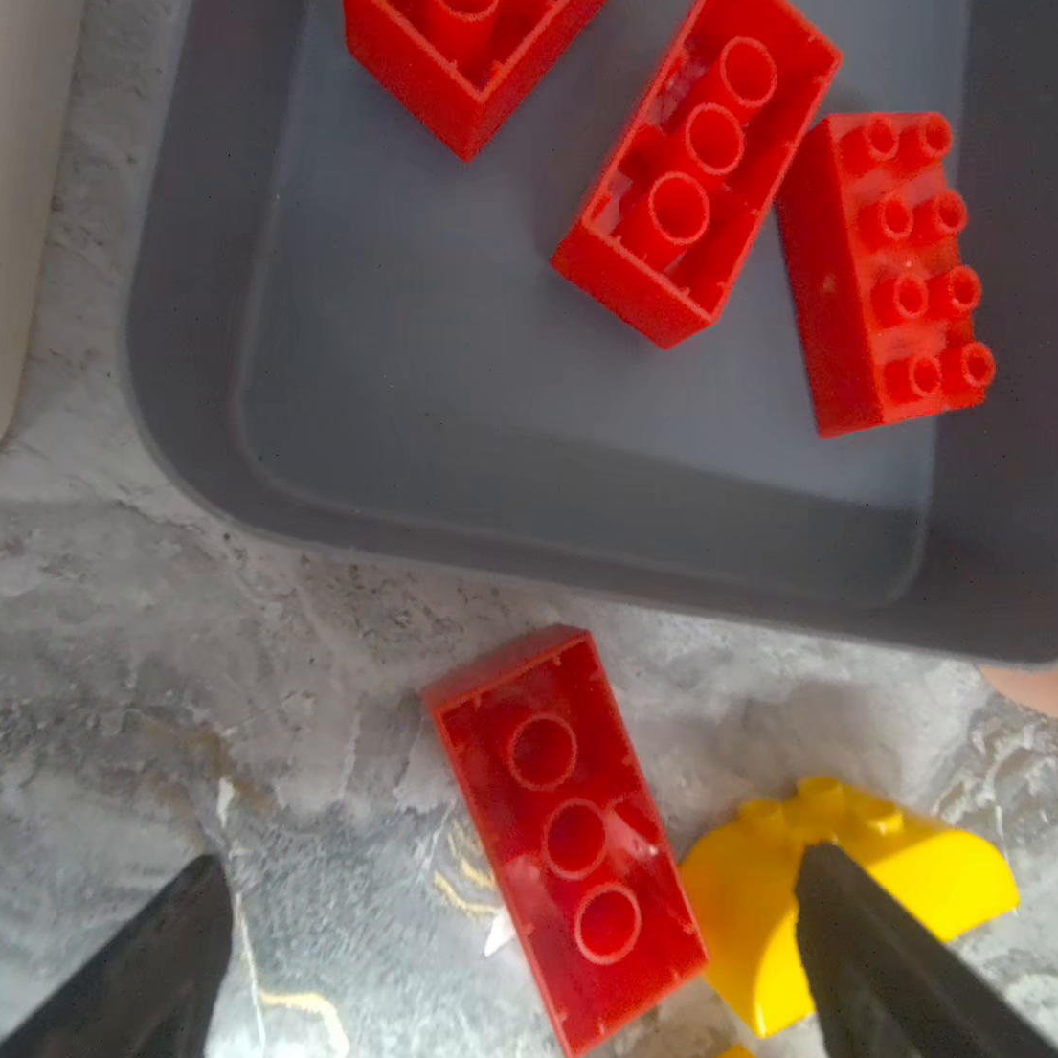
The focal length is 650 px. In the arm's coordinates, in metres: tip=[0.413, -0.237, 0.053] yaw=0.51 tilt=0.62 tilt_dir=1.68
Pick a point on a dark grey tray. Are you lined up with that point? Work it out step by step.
Dark grey tray: at (185, 324)
Spot straight below the gripper: (477, 842)
Gap right in the image ≈ -0.049 m
Gap up in the image ≈ 0.080 m
Image right, in the arm's axes = (cos(yaw), sin(yaw)) = (cos(0.51), sin(0.51)) = (0.873, 0.488)
Image up, in the arm's axes = (-sin(yaw), cos(yaw)) = (-0.488, 0.873)
Move = gap right × image right + gap up × image up = -0.049 × (0.873, 0.488) + 0.080 × (-0.488, 0.873) = (-0.082, 0.046) m
Goal = tip + move = (0.413, -0.237) + (-0.082, 0.046) = (0.331, -0.191) m
Distance to move = √((-0.082)² + 0.046²) = 0.094 m
Lined up (within 0.02 m)? 0.094 ≥ 0.02, so no
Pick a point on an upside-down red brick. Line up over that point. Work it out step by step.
Upside-down red brick: at (565, 842)
Spot straight below the gripper: (477, 842)
Gap right in the image ≈ 0.017 m
Gap up in the image ≈ -0.003 m
Image right, in the arm's axes = (cos(yaw), sin(yaw)) = (cos(0.51), sin(0.51)) = (0.873, 0.488)
Image up, in the arm's axes = (-sin(yaw), cos(yaw)) = (-0.488, 0.873)
Move = gap right × image right + gap up × image up = 0.017 × (0.873, 0.488) + (-0.003) × (-0.488, 0.873) = (0.016, 0.006) m
Goal = tip + move = (0.413, -0.237) + (0.016, 0.006) = (0.429, -0.231) m
Distance to move = √(0.016² + 0.006²) = 0.017 m
Lined up to begin with (within 0.02 m)? 0.017 < 0.02, so yes
